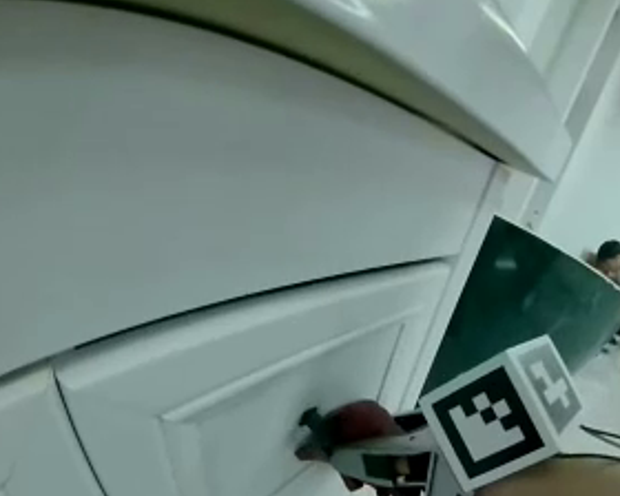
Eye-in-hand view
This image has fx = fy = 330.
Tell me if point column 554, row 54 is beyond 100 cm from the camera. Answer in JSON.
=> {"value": true}
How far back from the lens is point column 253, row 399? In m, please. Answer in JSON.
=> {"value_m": 0.179}
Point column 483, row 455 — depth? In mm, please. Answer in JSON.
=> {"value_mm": 139}
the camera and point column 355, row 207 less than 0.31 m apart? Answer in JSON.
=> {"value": true}
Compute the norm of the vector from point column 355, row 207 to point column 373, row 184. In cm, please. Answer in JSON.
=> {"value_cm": 1.5}
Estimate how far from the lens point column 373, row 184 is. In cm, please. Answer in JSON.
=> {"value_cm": 18.1}
